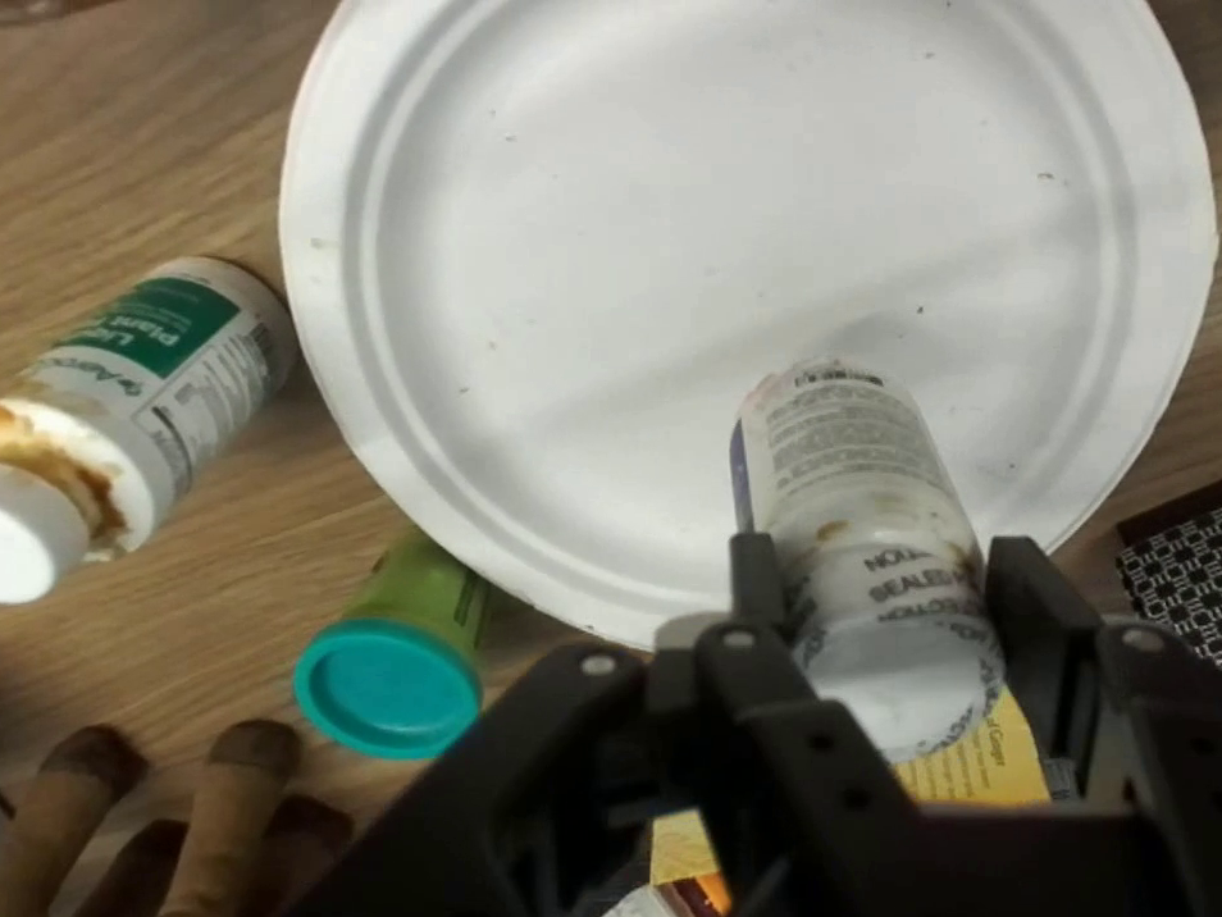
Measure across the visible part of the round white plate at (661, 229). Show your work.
Physical span ≈ 22.0 cm
Edges: (296, 323), (1199, 323)
Span in pixels = 1199 - 296 = 903 px
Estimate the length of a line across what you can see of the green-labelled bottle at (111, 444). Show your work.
Physical span ≈ 4.3 cm
Edges: (44, 352), (165, 518)
Span in pixels = √((165 - 44)² + (518 - 352)²) = 205 px
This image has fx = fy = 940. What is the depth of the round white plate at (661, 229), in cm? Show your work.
Depth = focal length · physical span / span in pixels = 940 · 22.0 / 903 = 22.9 cm
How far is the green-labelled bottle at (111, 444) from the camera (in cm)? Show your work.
Depth = focal length · physical span / span in pixels = 940 · 4.3 / 205 = 19.7 cm
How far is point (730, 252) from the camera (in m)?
0.236
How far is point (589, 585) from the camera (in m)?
0.285
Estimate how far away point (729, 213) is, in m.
0.231
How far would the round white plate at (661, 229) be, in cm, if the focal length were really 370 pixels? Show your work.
Depth = focal length · physical span / span in pixels = 370 · 22.0 / 903 = 9.0 cm
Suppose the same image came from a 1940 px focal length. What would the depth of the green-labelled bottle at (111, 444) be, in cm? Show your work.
Depth = focal length · physical span / span in pixels = 1940 · 4.3 / 205 = 40.7 cm
